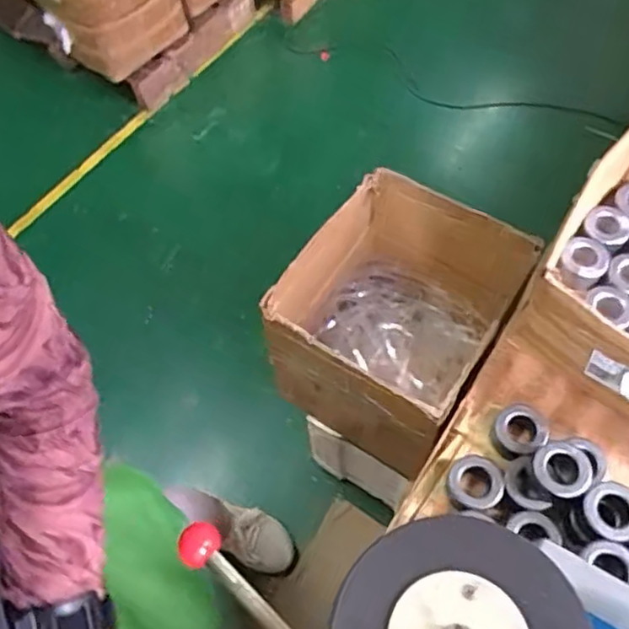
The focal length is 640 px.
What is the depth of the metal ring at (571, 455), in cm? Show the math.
Edge pixels: (532, 471), (592, 471)
Real size: about 6.6 cm
Apparent size = 592 - 532 = 60 px
Distance = focal length * real size / apparent size = 640 * 6.6 / 60 = 70.4 cm
